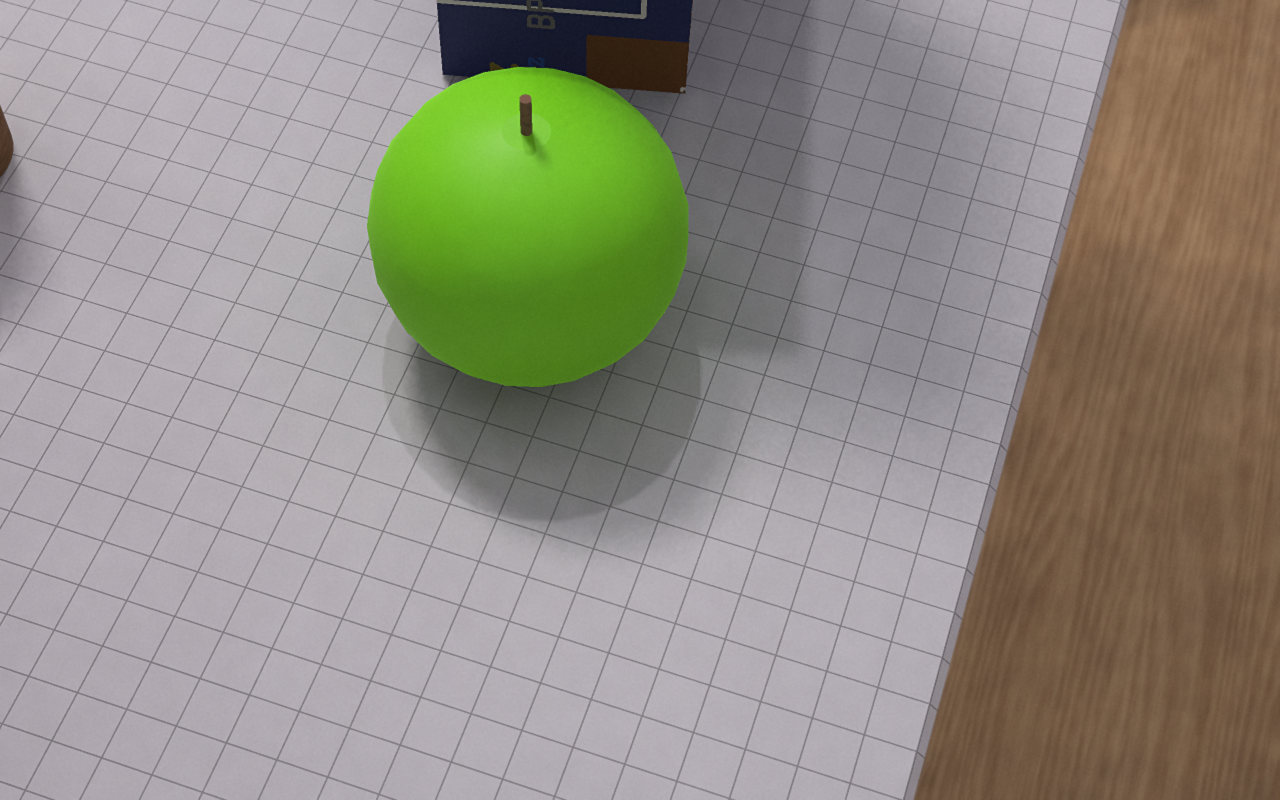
Need depth of pixel 628,213 from the camera. (Unit: centimetres)
Answer: 40.0
what depth is pixel 1171,747 at
(Unit: centimetres)
Answer: 118.0
Is pixel 1022,654 further away from the camera than pixel 589,44?
Answer: Yep
